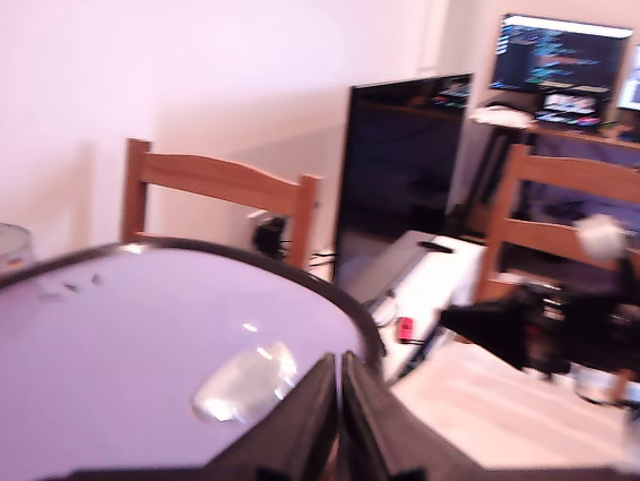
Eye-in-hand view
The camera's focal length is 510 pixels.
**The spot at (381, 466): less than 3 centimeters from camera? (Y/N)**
N

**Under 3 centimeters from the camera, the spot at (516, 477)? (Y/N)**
N

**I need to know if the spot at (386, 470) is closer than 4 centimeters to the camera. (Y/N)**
N

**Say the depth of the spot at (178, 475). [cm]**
5.8 centimeters

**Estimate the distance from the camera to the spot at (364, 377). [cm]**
11.4 centimeters

